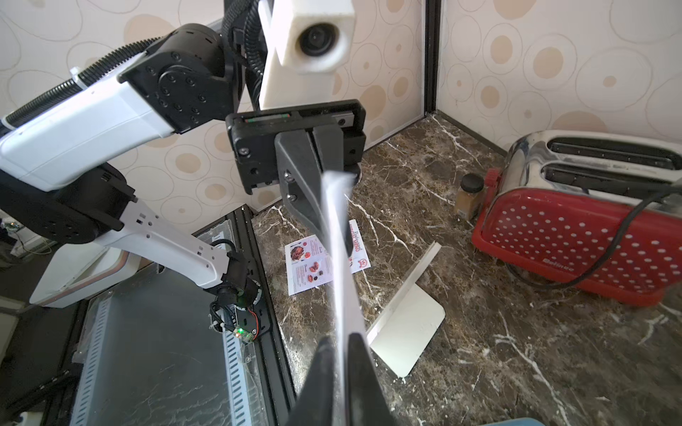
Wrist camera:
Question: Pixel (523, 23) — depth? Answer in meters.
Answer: 0.501 meters

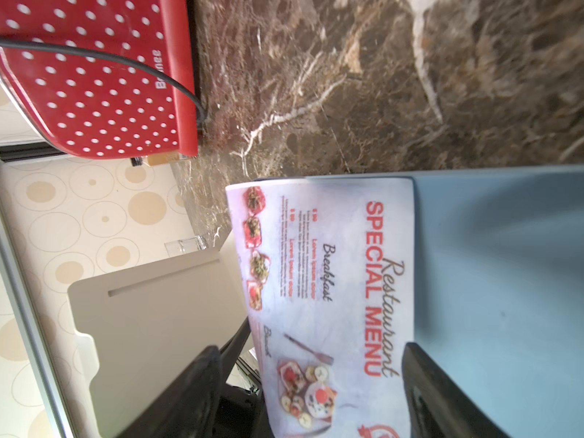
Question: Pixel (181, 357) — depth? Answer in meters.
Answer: 0.321 meters

